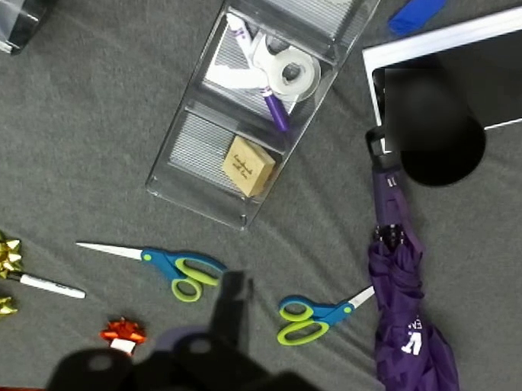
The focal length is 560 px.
Prompt: How much jaw opening does the small wooden block located at (250,164) require, in centimetres? Round it. Use a full sentence.
Response: To fit around the small wooden block located at (250,164), the fingers should spread 5 cm.

Prompt: How far apart, point to point, are the small wooden block located at (250,164) and the purple marker located at (236,24), in centimetres? Round it. Use a full sentence.
Response: From the small wooden block located at (250,164) to the purple marker located at (236,24) it is 15 cm.

Prompt: Work out which of the small wooden block located at (250,164) and the purple umbrella is closer to the camera. Use a full sentence.
Response: From the camera's viewpoint, the closer of the small wooden block located at (250,164) and the purple umbrella is the small wooden block.

